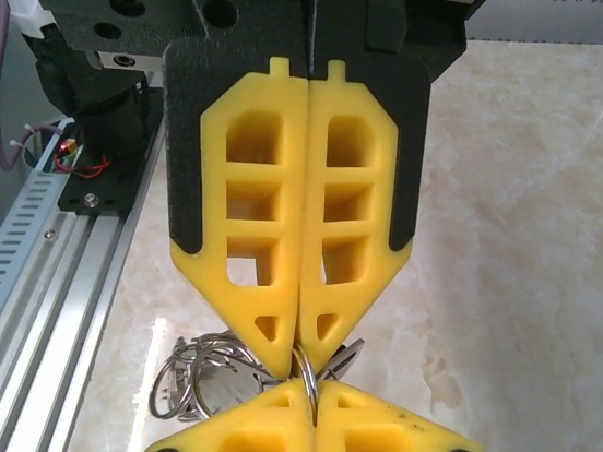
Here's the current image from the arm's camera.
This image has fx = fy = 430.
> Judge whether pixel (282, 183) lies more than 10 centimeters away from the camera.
no
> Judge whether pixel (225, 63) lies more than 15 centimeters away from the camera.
no
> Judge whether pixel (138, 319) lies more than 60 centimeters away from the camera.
no
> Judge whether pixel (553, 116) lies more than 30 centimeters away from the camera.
yes
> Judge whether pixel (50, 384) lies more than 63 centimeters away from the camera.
no
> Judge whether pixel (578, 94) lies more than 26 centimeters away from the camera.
yes
